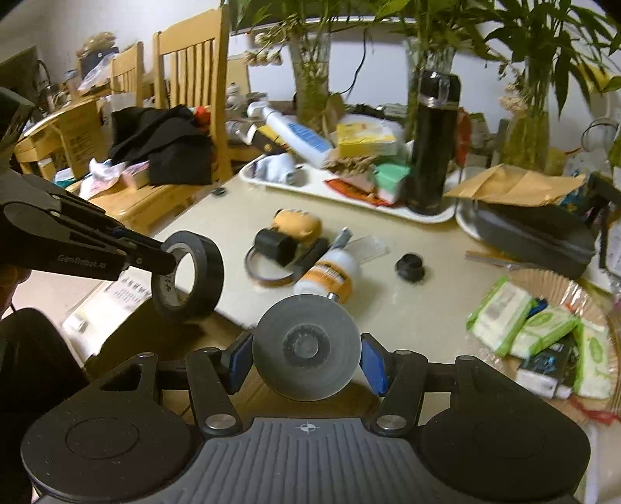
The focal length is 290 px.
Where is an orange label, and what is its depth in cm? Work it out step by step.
Location: (324, 273)
Opposite edges: (312, 267), (351, 292)
Apparent span = sqrt((351 - 312)**2 + (292 - 267)**2) = 46 px
Actual span ~ 4.9 cm
Distance = focal length * actual span / apparent span = 290 * 4.9 / 46 = 30.9 cm
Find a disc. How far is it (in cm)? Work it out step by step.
Location: (307, 343)
Opposite edges: (262, 377), (351, 318)
Apparent span = sqrt((351 - 262)**2 + (377 - 318)**2) = 107 px
Actual span ~ 4.8 cm
Distance = focal length * actual span / apparent span = 290 * 4.8 / 107 = 13.0 cm
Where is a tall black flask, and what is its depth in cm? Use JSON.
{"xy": [441, 90], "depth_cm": 30.5}
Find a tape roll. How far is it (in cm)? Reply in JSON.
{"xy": [175, 305], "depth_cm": 20.0}
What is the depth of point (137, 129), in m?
0.716
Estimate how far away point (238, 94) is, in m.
1.116
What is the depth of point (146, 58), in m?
0.855
